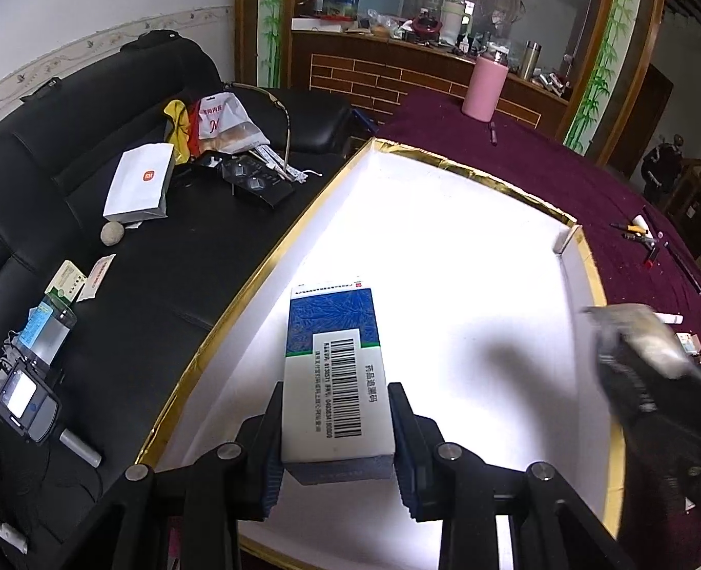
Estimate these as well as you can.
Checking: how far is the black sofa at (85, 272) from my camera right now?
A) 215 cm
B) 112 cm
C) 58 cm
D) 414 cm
C) 58 cm
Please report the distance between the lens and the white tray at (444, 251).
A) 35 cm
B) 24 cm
B) 24 cm
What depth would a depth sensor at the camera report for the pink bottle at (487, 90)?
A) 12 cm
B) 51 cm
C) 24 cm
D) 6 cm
B) 51 cm
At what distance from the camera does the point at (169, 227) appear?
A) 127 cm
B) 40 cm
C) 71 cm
C) 71 cm
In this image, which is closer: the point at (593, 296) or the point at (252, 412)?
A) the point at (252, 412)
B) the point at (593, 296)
A) the point at (252, 412)
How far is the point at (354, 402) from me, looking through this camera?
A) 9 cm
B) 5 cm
A) 9 cm
